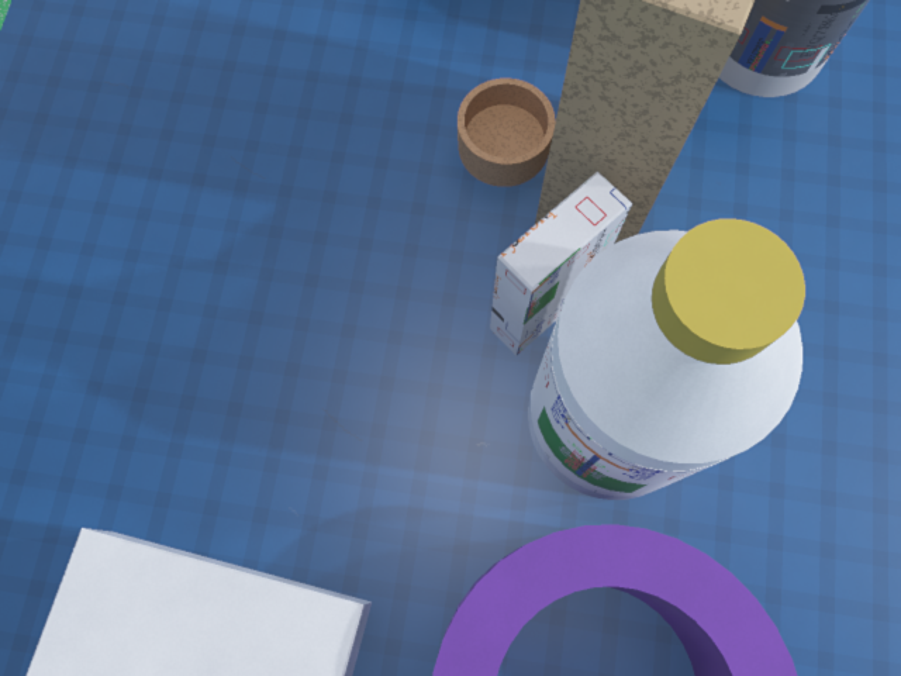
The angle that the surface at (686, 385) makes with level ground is 56°.
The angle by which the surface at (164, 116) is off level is 0°.
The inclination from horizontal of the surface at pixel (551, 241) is 0°.
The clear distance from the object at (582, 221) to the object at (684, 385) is 1.0 centimetres.
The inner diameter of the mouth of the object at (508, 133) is 3.5 centimetres.
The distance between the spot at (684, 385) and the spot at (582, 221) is 8.2 centimetres.
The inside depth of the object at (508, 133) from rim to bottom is 1.5 centimetres.
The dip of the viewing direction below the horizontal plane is 73°.
